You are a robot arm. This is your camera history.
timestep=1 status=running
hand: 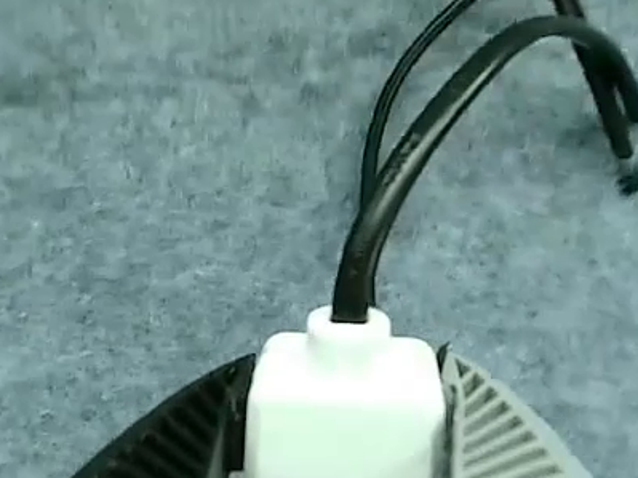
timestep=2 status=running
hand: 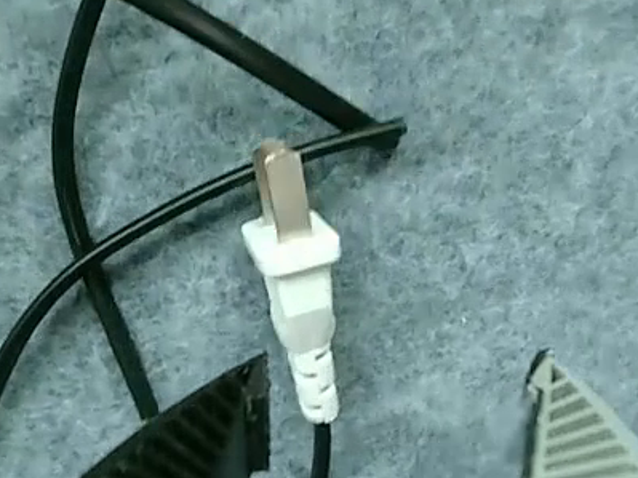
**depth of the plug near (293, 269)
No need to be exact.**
119 millimetres.

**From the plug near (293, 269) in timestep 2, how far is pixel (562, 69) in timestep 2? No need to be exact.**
67 millimetres.

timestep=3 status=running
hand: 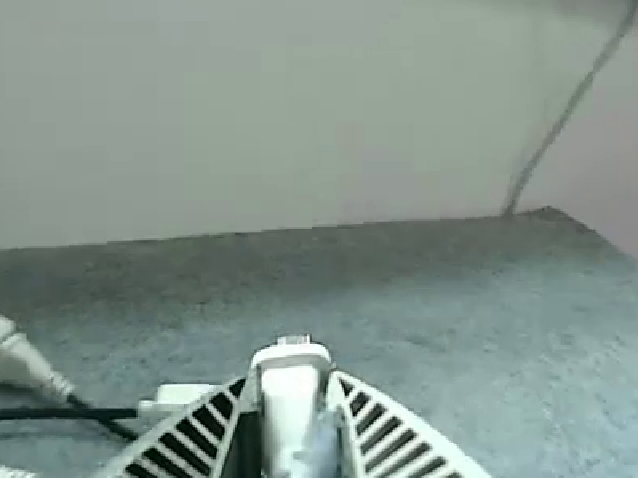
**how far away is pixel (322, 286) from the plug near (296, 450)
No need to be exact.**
381 millimetres.

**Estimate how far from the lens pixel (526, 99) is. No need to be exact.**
696 millimetres.

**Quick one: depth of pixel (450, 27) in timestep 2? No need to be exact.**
140 millimetres.

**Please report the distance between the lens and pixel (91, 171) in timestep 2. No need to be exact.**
142 millimetres.

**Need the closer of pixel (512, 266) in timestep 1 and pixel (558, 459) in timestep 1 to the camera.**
Pixel (558, 459) in timestep 1.

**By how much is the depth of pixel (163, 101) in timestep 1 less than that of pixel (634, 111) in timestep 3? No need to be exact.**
640 millimetres.

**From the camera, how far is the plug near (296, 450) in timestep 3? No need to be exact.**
121 millimetres.

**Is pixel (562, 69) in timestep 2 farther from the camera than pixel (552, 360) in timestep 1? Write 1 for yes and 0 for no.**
0

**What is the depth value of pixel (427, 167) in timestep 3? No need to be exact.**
657 millimetres.

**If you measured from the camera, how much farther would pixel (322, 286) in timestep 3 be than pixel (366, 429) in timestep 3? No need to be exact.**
390 millimetres.

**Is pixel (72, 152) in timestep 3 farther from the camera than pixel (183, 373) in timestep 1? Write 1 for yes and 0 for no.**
1

